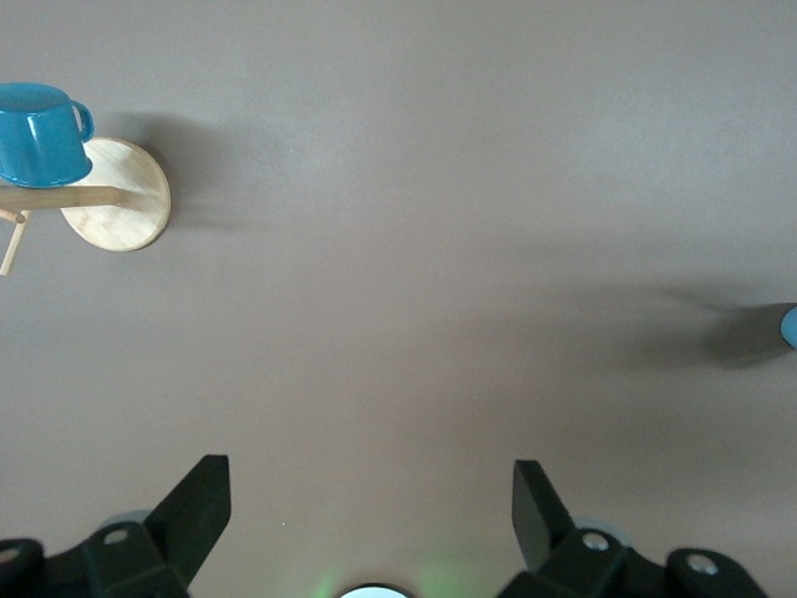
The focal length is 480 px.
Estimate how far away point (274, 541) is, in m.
0.675
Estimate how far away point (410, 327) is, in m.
0.600
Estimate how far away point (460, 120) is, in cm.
54.3
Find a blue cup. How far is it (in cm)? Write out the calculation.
Pixel: (45, 127)
Edge pixels: (46, 86), (46, 187)
Size in the image = 187 - 86 = 101 px
Physical size ~ 8.8 cm
Distance from the camera = focal length * physical size / size in the image = 480 * 8.8 / 101 = 41.8 cm
